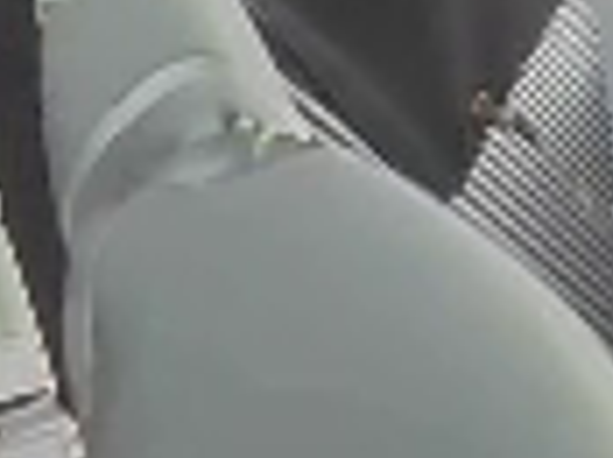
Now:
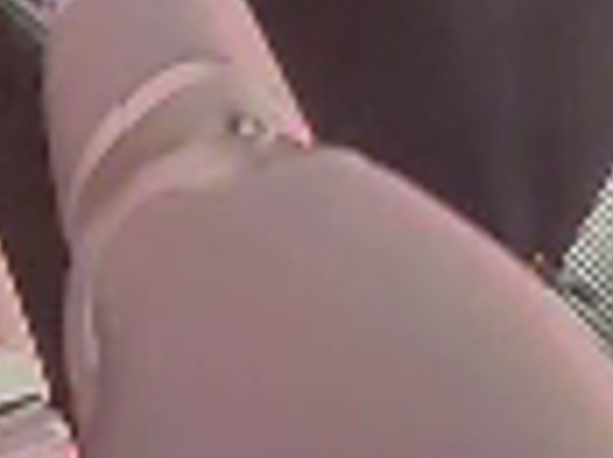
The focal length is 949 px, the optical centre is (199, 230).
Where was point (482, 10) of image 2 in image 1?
out of view
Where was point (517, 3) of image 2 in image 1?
out of view
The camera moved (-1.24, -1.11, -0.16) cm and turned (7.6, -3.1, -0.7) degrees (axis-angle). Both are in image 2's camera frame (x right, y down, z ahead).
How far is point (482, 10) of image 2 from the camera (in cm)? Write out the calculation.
Match in image 1: out of view, so can't triangulate
Depth ≈ 129.7 cm
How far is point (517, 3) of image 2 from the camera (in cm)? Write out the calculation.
Match in image 1: out of view, so can't triangulate
Depth ≈ 129.9 cm
